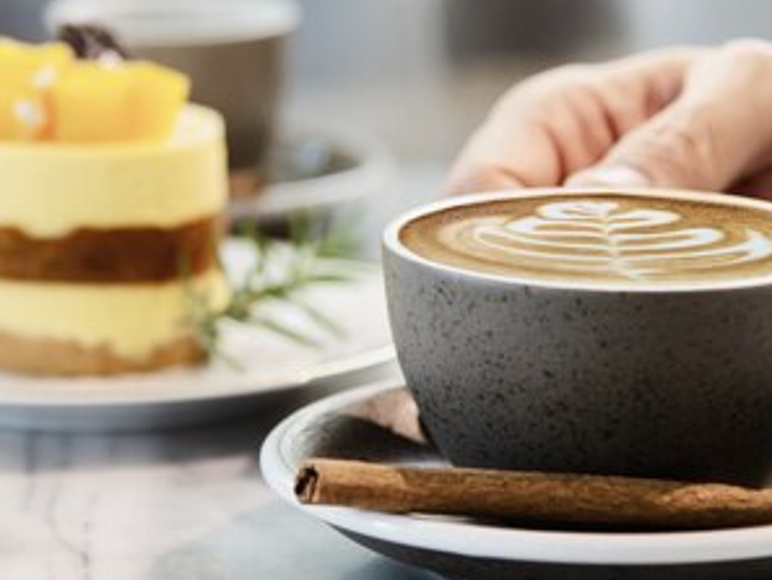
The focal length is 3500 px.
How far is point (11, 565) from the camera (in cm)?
79.9
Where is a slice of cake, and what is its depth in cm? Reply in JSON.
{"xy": [81, 211], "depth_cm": 93.5}
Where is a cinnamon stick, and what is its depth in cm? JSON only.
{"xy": [552, 495], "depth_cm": 74.0}
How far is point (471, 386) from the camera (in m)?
0.76
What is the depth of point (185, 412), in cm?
90.1
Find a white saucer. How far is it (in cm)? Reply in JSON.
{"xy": [630, 563], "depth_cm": 71.6}
